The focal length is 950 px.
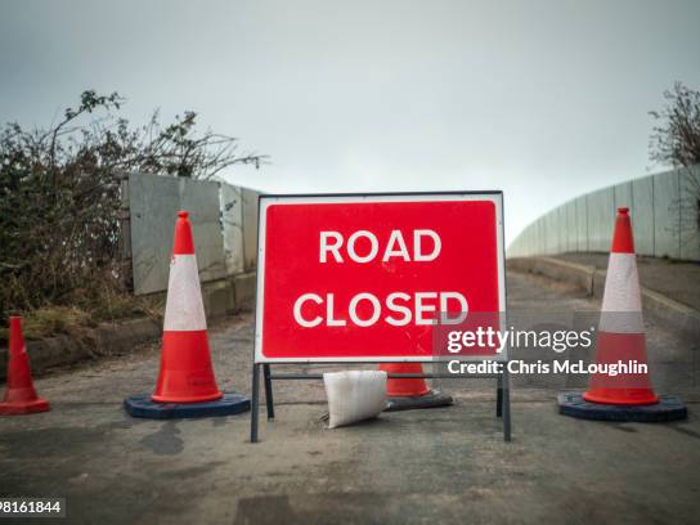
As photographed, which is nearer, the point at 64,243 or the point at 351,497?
the point at 351,497

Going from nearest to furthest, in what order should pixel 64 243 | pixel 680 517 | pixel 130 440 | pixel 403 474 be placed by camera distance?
pixel 680 517, pixel 403 474, pixel 130 440, pixel 64 243

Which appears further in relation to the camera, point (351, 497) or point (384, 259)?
point (384, 259)

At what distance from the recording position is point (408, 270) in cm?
564

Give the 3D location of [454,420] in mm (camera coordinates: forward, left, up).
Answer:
(5801, -643, -967)

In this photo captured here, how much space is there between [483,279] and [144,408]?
2.26m

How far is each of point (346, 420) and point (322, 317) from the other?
63 centimetres

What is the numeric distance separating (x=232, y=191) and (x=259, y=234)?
10183mm

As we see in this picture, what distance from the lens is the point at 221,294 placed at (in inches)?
544

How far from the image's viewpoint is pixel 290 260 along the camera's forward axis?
5669 millimetres

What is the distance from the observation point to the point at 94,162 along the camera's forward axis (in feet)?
38.9

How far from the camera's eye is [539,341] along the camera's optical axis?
9742mm

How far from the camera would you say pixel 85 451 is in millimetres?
5088

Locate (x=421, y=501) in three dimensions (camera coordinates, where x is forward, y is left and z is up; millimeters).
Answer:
(3958, -299, -998)

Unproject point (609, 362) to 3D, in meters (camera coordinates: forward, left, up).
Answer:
(5.93, -1.63, -0.63)

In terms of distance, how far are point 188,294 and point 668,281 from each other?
323 inches

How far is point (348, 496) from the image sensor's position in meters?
4.05

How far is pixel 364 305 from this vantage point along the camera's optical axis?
5593 millimetres

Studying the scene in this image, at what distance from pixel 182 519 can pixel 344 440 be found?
1.58 metres

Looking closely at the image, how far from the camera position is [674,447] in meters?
4.95

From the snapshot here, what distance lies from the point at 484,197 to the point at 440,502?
2240mm

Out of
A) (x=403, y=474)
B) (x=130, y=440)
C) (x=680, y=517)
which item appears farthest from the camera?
(x=130, y=440)

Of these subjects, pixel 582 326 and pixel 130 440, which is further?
pixel 582 326
